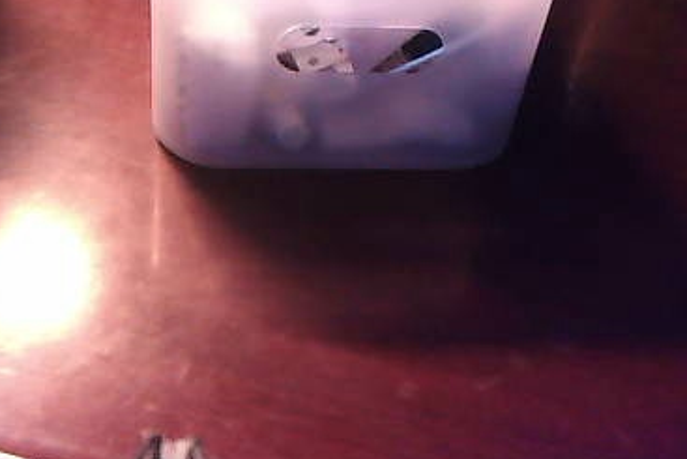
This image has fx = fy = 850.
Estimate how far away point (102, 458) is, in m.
0.23
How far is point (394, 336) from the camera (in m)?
0.27
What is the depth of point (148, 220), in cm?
30.9
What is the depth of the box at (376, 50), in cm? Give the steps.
True size ≈ 14.0 cm
Opposite edges: (152, 43), (532, 56)
Apparent size = √((532 − 152)² + (56 − 43)²) = 380 px
Depth = focal length × true size ÷ apparent size = 850 × 14.0 ÷ 380 = 31.3 cm
